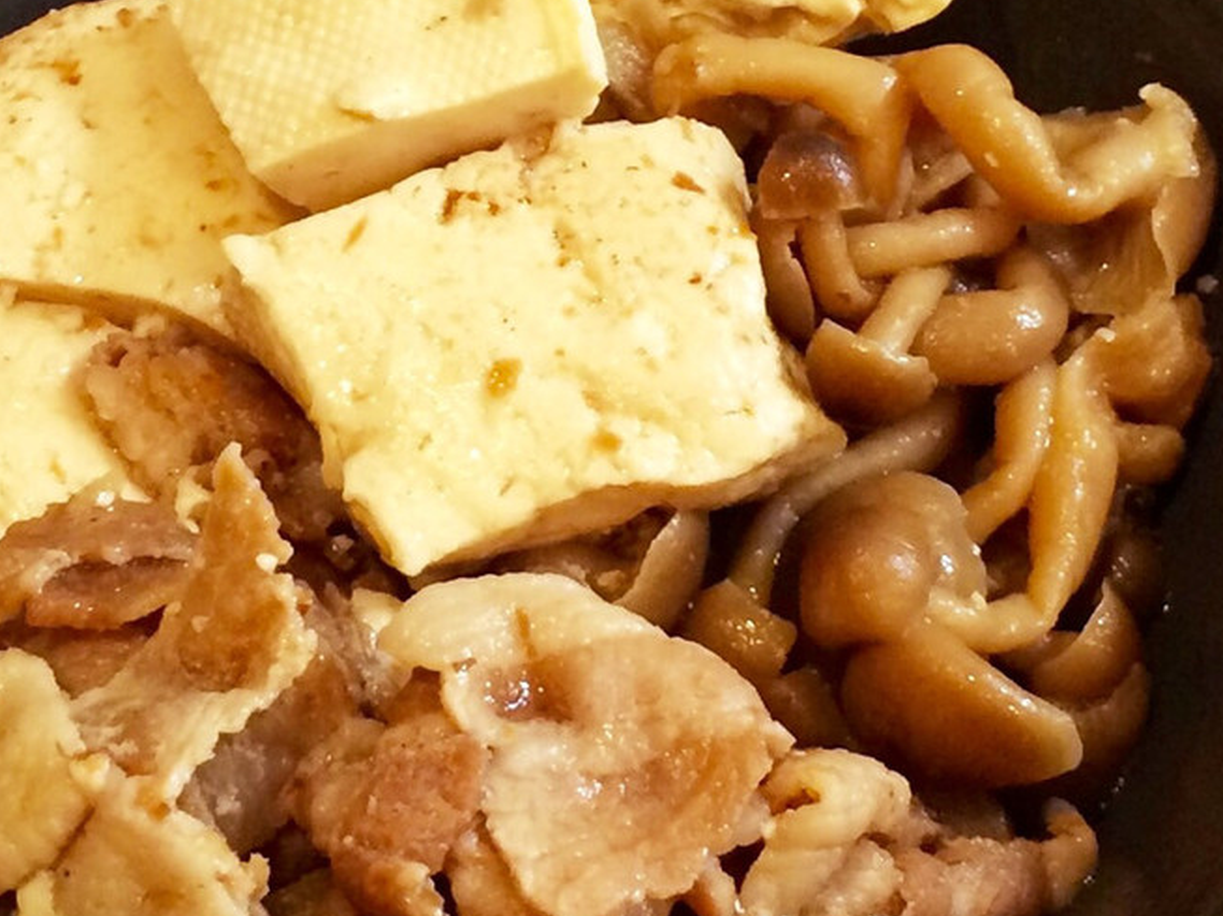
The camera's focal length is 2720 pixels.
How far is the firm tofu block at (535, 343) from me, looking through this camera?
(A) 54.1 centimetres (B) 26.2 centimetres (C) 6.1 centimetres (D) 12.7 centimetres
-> B
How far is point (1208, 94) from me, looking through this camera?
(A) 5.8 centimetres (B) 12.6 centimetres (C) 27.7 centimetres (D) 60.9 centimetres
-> C
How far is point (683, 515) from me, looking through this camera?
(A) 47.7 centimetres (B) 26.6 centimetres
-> B
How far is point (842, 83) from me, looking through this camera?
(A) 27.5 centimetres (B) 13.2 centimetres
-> A
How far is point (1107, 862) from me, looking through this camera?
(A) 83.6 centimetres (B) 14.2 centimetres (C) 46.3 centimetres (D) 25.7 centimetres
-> D
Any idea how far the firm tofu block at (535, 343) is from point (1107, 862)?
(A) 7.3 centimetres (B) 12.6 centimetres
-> A
